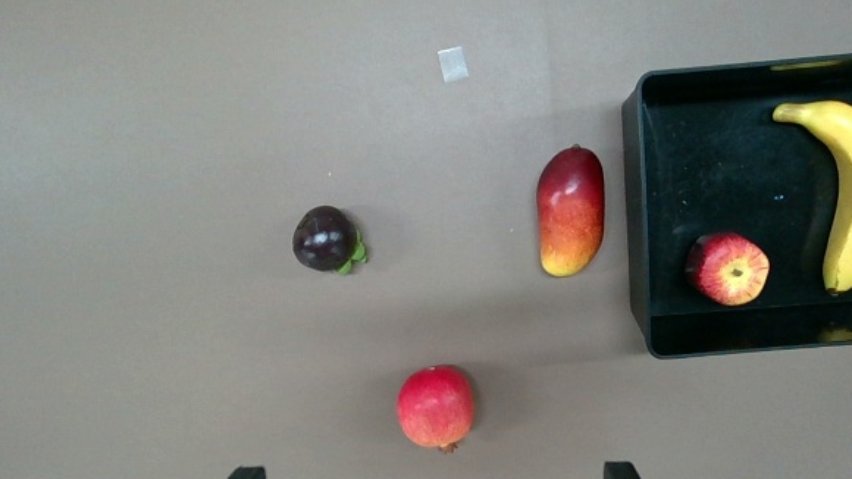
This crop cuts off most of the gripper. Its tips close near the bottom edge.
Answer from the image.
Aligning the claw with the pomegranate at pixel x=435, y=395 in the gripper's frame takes 1 inch left and 4 inches down.
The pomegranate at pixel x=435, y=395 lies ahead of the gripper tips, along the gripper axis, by 15 inches.
